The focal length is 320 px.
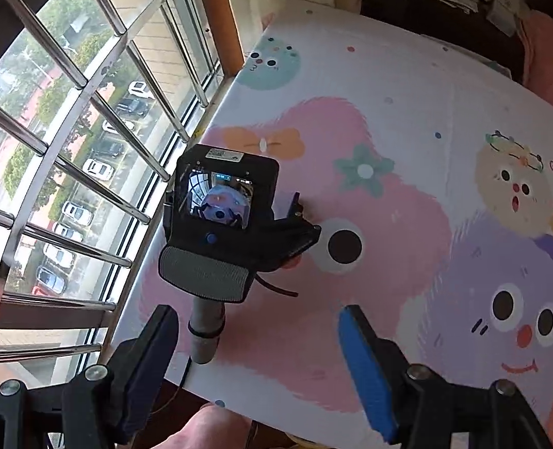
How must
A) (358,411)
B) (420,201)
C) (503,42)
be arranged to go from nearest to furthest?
(358,411)
(420,201)
(503,42)

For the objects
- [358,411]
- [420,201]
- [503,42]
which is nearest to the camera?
[358,411]

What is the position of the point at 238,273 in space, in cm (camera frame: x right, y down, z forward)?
(-3.3, 4.2, 27.0)

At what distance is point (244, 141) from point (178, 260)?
20.0 centimetres

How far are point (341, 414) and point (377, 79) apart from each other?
0.470 metres

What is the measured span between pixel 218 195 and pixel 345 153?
215 millimetres

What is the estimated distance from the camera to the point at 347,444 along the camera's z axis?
31.8cm

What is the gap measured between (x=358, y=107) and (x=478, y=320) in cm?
33.6

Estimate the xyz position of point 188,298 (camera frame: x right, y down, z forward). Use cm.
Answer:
(-10.8, 9.0, 37.1)

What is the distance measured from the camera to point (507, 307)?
1.125ft

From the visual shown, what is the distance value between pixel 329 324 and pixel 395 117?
29.8 centimetres

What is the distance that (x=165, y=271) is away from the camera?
27.4 centimetres

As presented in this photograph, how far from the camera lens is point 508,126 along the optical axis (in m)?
0.407

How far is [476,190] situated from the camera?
0.384 meters

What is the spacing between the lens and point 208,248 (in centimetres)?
26.9

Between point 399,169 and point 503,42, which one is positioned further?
point 503,42

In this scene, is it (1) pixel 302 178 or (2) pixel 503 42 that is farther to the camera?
(2) pixel 503 42

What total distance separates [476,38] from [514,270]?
0.883 meters

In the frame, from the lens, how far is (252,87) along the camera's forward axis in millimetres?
429

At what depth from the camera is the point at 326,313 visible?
35.7 cm

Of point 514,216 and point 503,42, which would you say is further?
point 503,42

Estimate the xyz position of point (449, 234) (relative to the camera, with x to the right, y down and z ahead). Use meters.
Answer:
(0.227, 0.012, 0.371)

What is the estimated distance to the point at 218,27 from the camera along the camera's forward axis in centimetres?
60.4
